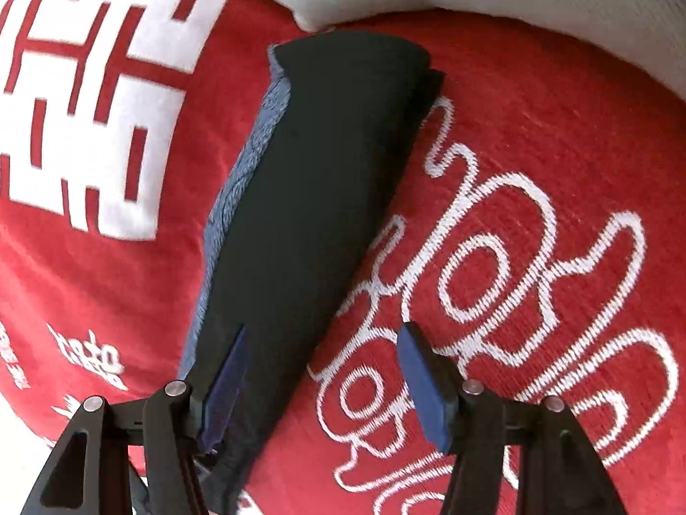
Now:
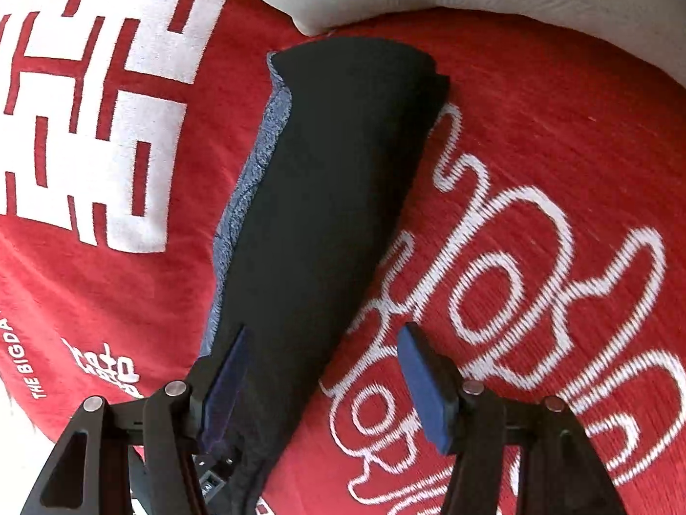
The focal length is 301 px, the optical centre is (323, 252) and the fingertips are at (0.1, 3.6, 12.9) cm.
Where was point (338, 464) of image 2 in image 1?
[325, 451]
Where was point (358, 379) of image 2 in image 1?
[346, 362]
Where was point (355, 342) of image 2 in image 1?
[344, 325]
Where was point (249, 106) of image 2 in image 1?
[247, 97]
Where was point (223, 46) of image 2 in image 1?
[225, 37]
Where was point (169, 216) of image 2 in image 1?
[161, 203]
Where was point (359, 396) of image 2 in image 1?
[348, 380]
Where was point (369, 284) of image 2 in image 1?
[359, 268]
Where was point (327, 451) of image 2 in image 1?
[314, 437]
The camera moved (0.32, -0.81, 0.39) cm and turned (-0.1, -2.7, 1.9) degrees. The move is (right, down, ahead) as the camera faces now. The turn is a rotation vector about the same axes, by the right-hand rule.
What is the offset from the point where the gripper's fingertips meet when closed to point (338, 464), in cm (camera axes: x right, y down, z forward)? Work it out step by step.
Same point in image 1: (325, 451)
Lens distortion: too large to triangulate
Estimated depth ≈ 13.9 cm
Right of the camera ≈ 0.9 cm
Down from the camera ≈ 12.0 cm
From the fingertips = (right, down, depth) - fingertips = (0.9, 12.0, 13.9) - (0.1, 3.6, 12.9) = (0.8, 8.4, 1.0) cm
If I closed now, would that point be between the fingertips? no
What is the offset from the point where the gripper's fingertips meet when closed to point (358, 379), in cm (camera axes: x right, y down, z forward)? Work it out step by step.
Same point in image 1: (346, 362)
Lens distortion: too large to triangulate
Estimated depth ≈ 13.1 cm
Right of the camera ≈ 1.6 cm
Down from the camera ≈ 5.9 cm
From the fingertips = (right, down, depth) - fingertips = (1.6, 5.9, 13.1) - (0.1, 3.6, 12.9) = (1.5, 2.3, 0.2) cm
If I closed now, would that point be between the fingertips? no
